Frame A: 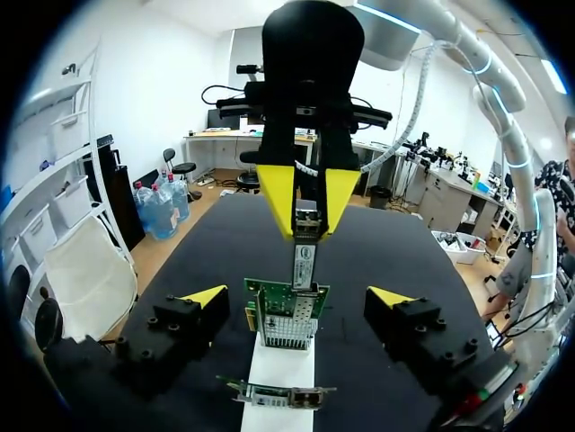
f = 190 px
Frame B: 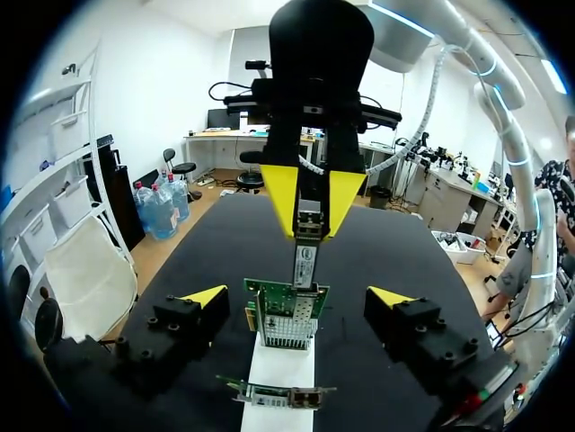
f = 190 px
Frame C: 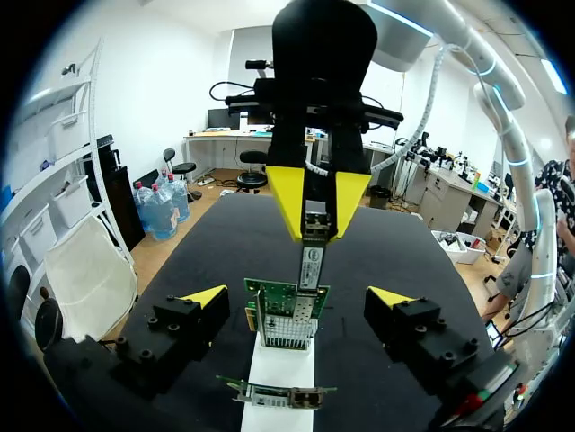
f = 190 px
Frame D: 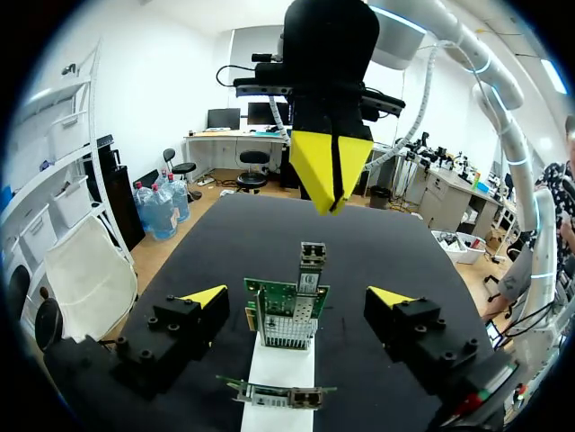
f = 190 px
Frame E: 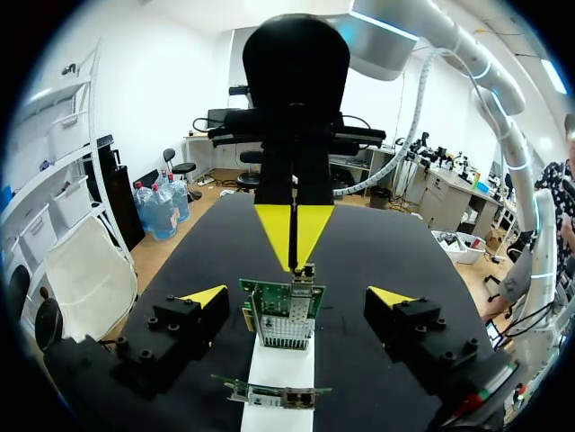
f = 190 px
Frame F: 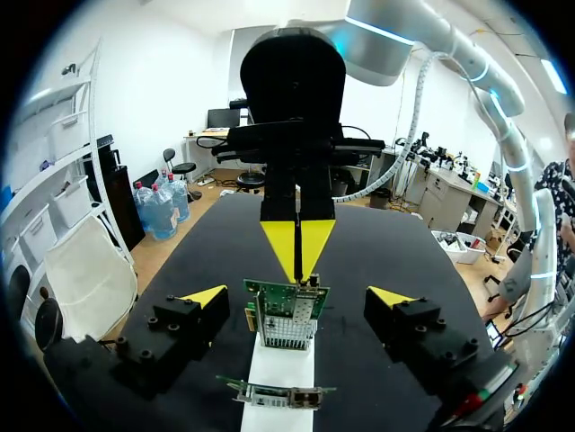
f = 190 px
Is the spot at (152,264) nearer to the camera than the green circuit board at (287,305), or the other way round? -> The green circuit board at (287,305).
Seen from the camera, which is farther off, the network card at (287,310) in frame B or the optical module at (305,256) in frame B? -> The network card.
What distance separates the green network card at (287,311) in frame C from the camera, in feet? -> 0.5 feet.
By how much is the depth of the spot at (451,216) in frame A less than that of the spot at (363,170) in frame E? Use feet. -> 3.5 feet.
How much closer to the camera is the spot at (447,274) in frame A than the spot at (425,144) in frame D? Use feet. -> 4.4 feet.
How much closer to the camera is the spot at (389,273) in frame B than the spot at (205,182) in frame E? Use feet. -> 7.3 feet.
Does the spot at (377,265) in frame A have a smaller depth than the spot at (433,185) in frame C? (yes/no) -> Yes.
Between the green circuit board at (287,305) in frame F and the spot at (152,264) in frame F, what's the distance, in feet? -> 5.2 feet.
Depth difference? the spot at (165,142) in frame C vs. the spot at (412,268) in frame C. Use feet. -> 4.9 feet.
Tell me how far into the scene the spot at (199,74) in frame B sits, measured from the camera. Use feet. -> 6.3 feet.
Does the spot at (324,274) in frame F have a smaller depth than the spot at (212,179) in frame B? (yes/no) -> Yes.
